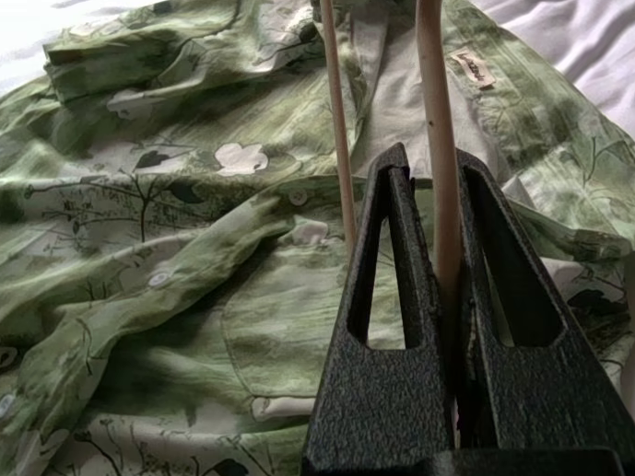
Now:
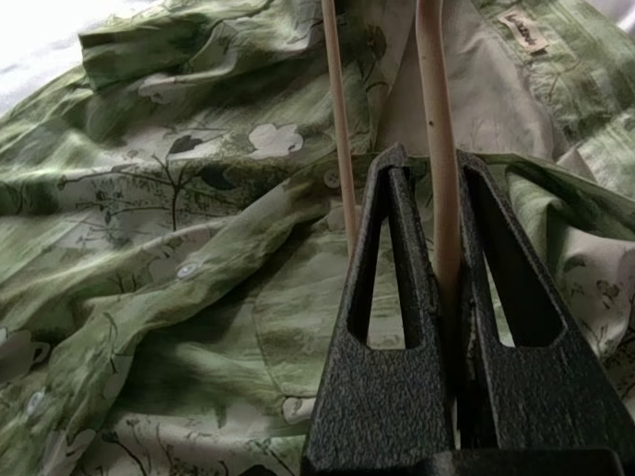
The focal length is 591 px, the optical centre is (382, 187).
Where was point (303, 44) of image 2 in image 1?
[268, 66]
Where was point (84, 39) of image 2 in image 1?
[52, 53]
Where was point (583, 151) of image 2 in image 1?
[524, 179]
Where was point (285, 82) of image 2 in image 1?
[249, 103]
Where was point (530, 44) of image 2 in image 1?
[479, 80]
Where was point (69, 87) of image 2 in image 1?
[33, 97]
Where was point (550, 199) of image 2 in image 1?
hidden
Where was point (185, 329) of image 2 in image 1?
[157, 334]
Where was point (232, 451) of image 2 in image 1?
[204, 447]
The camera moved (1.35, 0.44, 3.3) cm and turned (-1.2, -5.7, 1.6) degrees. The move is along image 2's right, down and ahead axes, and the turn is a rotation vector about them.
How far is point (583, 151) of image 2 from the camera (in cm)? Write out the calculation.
Same point in image 1: (524, 179)
Lens distortion: small
Corrected for the turn = (524, 179) rotated by (1.2, 5.7, -1.6) degrees = (588, 161)
Shift in y = 161 - 151 = 10 px
Pixels from centre = 161 - 187 = -26 px
Depth = (focal length · move down - pixels from centre · move ahead) / shift = (591 · 0.44 - (-26) · 3.3) / 10 = (260.04 - (-85.8)) / 10 = 345.84 / 10 = 34.6 cm
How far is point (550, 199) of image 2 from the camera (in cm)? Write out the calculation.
Same point in image 1: hidden, so can't triangulate
Depth by eye ≈ 26.4 cm
